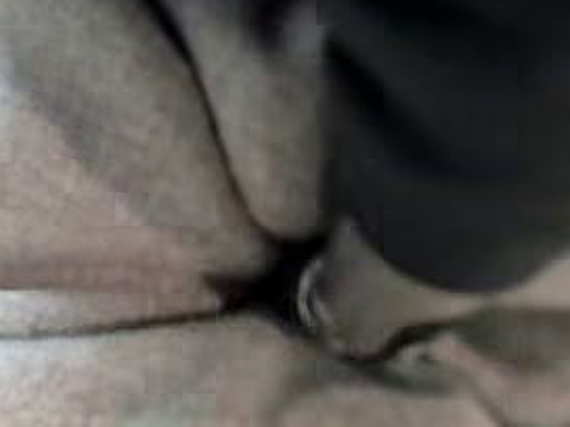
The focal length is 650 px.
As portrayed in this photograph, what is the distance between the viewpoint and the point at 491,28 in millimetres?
59

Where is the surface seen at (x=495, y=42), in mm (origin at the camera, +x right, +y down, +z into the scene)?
(19, -15, 59)

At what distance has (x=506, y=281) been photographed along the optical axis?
3.19 inches

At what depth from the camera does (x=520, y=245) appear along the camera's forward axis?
75mm

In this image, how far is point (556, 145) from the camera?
0.064 meters

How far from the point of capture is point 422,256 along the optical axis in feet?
0.268

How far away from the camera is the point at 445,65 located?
0.063m

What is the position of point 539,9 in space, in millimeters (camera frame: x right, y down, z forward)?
(21, -17, 55)

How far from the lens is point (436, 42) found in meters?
0.062

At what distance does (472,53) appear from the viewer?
6.1 centimetres

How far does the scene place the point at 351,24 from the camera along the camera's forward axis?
0.219ft
